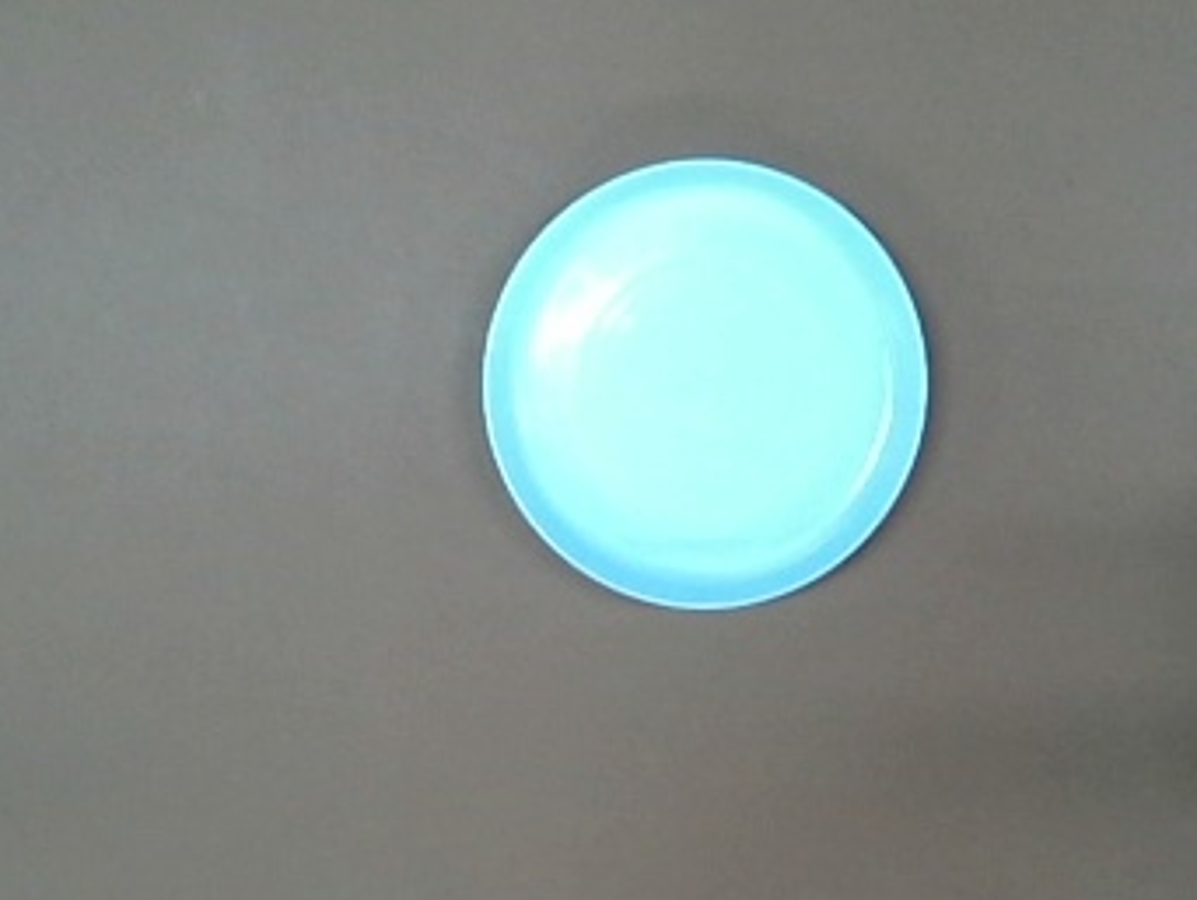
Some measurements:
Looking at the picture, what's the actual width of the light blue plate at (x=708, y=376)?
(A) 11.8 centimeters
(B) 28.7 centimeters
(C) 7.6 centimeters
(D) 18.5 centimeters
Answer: (D)
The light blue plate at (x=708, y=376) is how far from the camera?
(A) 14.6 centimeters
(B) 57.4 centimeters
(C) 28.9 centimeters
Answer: (B)
